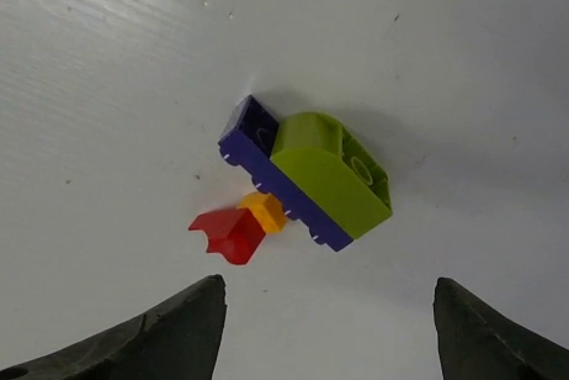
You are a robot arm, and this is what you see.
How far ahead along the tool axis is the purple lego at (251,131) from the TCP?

5.6 cm

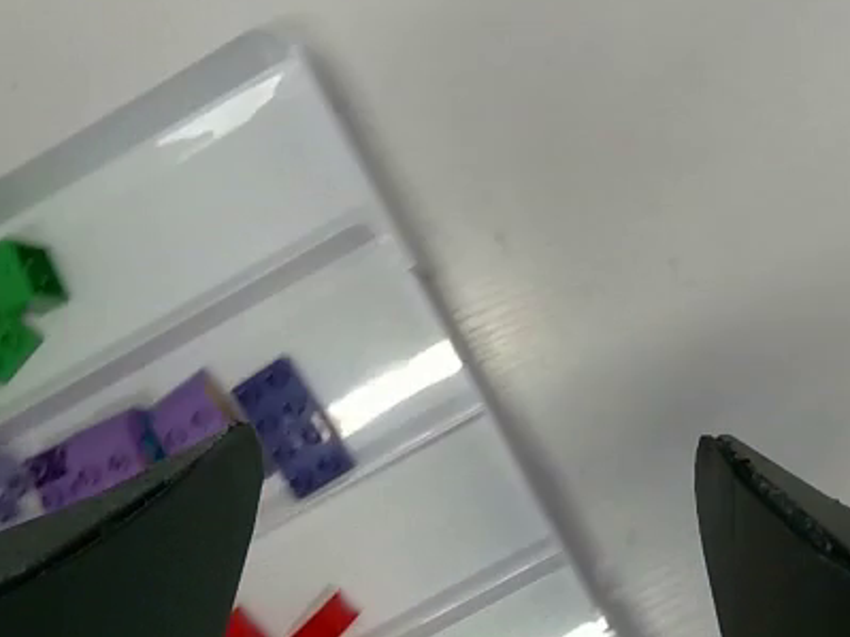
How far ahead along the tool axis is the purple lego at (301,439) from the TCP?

14.0 cm

